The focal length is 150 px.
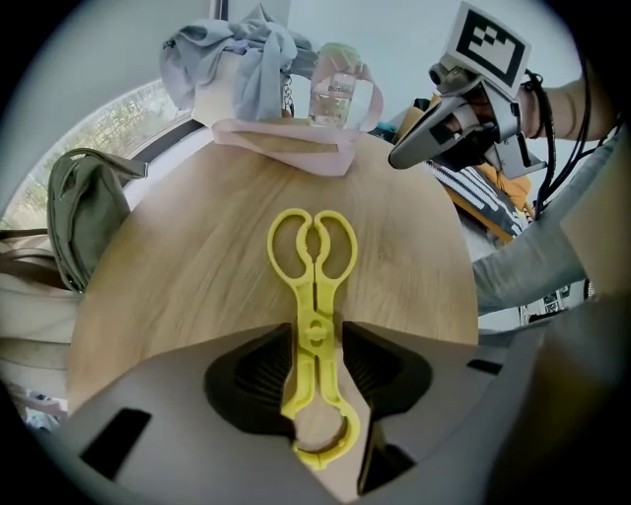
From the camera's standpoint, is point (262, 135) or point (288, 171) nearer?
point (288, 171)

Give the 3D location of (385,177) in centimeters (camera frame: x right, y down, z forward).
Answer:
(11.6, -12.3, 21.8)

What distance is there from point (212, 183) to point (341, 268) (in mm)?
192

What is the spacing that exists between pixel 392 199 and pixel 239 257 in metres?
0.21

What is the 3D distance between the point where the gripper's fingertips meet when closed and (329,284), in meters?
0.03

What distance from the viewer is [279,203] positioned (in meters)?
0.16

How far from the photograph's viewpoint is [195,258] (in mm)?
116

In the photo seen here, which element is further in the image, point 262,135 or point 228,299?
point 262,135

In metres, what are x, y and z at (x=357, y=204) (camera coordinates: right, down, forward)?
(0.052, -0.057, 0.175)

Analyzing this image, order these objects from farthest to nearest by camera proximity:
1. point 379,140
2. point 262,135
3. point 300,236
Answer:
point 379,140, point 262,135, point 300,236

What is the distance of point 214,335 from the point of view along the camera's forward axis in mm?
92

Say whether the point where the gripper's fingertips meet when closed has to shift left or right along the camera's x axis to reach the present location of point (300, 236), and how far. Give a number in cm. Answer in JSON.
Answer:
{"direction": "left", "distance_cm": 2.2}

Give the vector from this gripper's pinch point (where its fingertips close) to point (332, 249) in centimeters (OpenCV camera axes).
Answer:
(0.8, -5.5, 3.0)

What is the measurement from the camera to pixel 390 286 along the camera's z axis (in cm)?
13.1

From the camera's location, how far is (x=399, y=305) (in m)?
0.12

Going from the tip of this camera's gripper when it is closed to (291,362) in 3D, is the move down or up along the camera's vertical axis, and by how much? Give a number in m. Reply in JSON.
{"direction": "down", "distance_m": 0.040}

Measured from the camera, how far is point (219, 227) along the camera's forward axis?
0.14 meters

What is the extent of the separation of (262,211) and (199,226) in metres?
0.07

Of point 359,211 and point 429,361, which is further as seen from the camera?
point 359,211

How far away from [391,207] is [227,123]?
340 mm

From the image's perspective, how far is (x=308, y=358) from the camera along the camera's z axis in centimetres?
9.0

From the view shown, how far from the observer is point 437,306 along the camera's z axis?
0.13 meters

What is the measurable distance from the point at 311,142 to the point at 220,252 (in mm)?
247

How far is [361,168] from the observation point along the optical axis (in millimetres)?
218

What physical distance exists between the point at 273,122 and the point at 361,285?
38.7 cm

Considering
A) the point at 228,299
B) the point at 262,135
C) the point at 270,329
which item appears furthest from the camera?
the point at 262,135

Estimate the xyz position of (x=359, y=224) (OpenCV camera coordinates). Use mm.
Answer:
(49, -30, 160)
